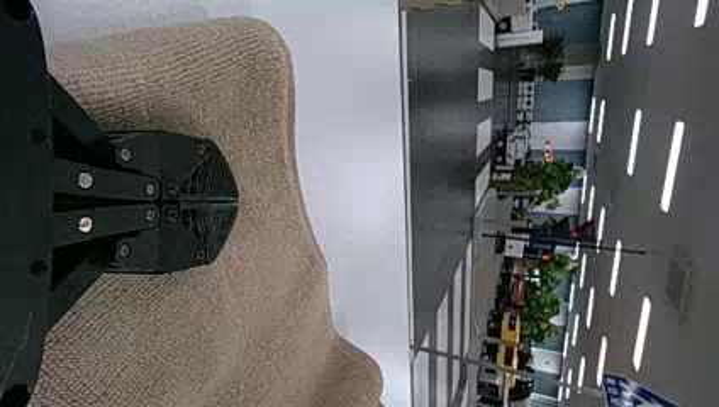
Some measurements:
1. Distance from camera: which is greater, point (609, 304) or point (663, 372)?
Between point (663, 372) and point (609, 304), the one that lies farther from the camera is point (609, 304).
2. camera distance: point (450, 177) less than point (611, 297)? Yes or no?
Yes.
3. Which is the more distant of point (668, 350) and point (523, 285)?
As for point (668, 350) and point (523, 285), the farther away is point (523, 285).
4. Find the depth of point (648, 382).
The range from the camera to point (648, 382) is 5.22 m.
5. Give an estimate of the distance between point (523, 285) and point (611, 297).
As the crow flies, point (523, 285) to point (611, 297) is 2.80 m.
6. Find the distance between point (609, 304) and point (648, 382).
The real-world distance between point (609, 304) and point (648, 382) is approximately 2.81 m.
